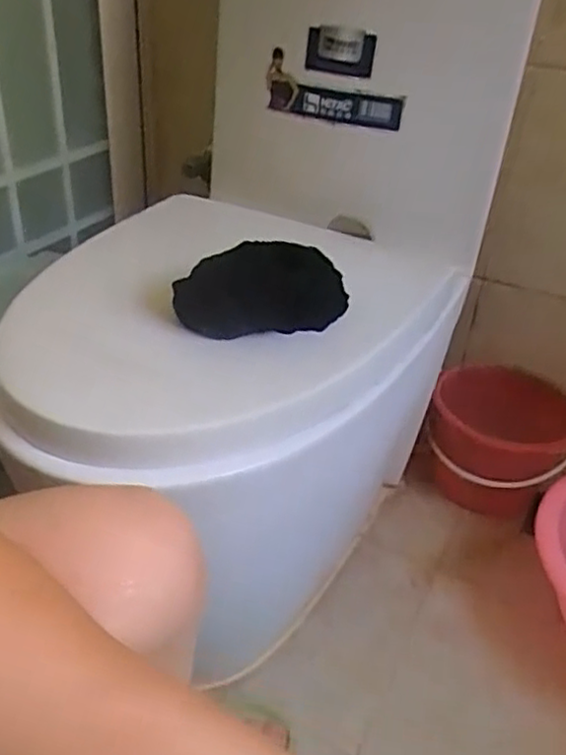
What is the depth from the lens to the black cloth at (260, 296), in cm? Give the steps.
Edge pixels: (172, 298), (343, 283)
Physical span across the line of sight ≈ 15.4 cm
Span in pixels = sqrt((343 - 172)^2 + (298 - 283)^2) = 172 px
Focal length ≈ 680 px
Distance from the camera = focal length * physical span / span in pixels = 680 * 15.4 / 172 = 60.9 cm
